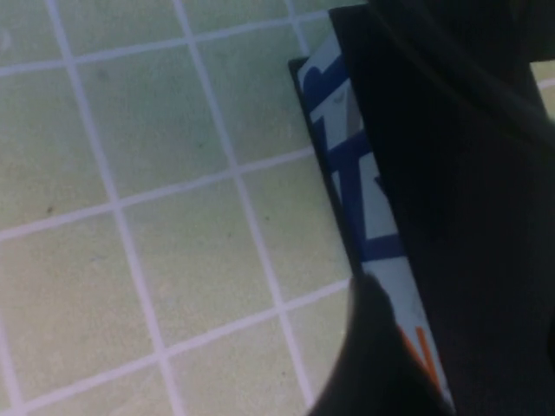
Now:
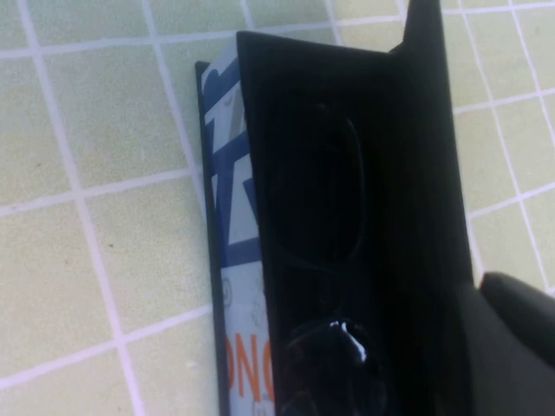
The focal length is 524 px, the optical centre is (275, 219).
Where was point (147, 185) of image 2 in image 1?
[296, 159]
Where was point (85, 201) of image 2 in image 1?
[242, 177]
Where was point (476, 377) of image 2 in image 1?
on the gripper
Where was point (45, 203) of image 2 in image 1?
[208, 180]
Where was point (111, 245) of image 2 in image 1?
[267, 218]
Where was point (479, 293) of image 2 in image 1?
on the gripper
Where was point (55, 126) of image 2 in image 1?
[212, 108]
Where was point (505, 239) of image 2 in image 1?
out of view
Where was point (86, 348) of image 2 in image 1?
[251, 315]
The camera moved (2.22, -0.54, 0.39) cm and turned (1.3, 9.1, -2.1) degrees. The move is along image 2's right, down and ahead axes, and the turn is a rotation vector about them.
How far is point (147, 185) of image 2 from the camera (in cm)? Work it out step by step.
Same point in image 1: (296, 159)
Lens distortion: small
With the camera's turn undone = (296, 159) rotated by (-1.3, -9.1, 2.1) degrees = (215, 170)
Shift in x = 215 - 147 = 68 px
Pixels from centre = 215 - 275 = -60 px
Depth = (focal length * move right - pixels from centre * move ahead) / shift = (524 * 2.22 - (-60) * 0.39) / 68 = (1163.28 - (-23.4)) / 68 = 1186.68 / 68 = 17.5 cm
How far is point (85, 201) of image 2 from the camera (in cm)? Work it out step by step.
Same point in image 1: (242, 177)
Lens distortion: small
With the camera's turn undone = (242, 177) rotated by (-1.3, -9.1, 2.1) degrees = (158, 185)
Shift in x = 158 - 85 = 73 px
Pixels from centre = 158 - 275 = -117 px
Depth = (focal length * move right - pixels from centre * move ahead) / shift = (524 * 2.22 - (-117) * 0.39) / 73 = (1163.28 - (-45.63)) / 73 = 1208.91 / 73 = 16.6 cm
